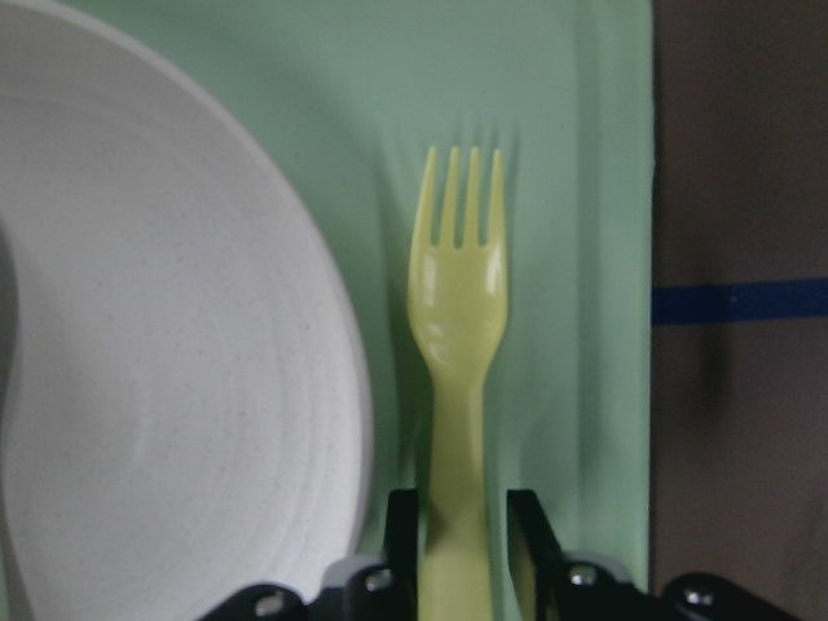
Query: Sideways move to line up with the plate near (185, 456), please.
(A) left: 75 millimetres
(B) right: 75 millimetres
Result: A
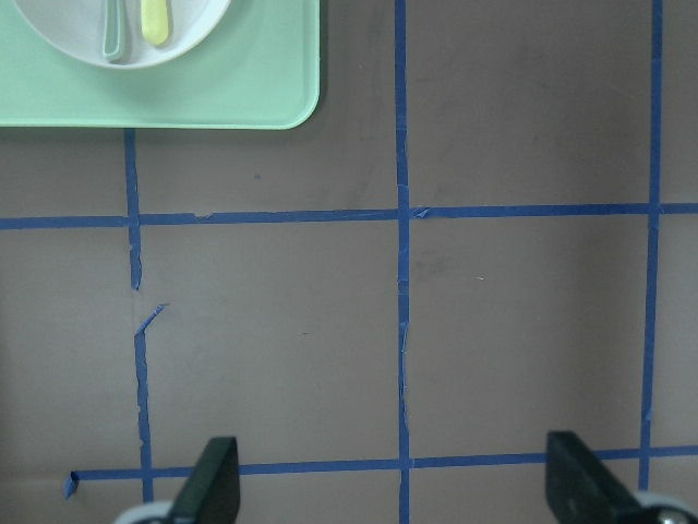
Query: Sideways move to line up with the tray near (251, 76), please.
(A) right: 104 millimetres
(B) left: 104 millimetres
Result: B
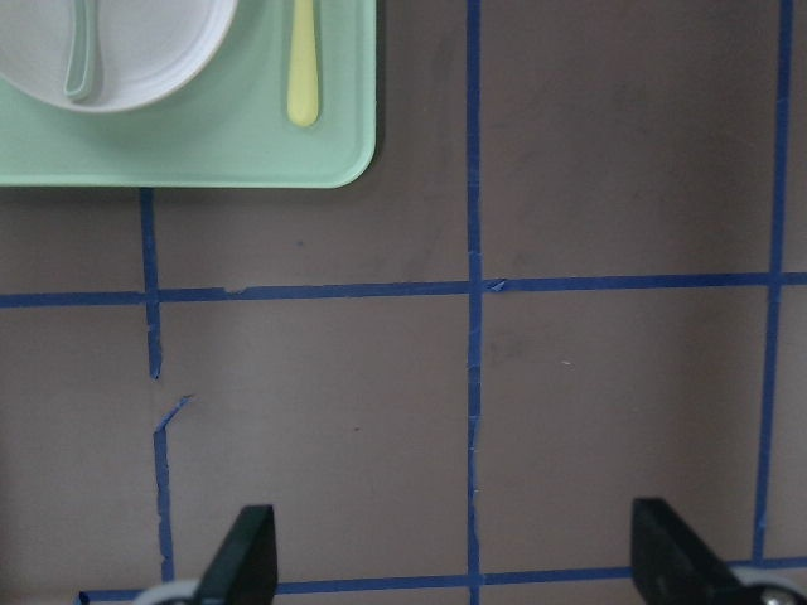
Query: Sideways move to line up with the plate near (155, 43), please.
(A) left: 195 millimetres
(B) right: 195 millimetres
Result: A
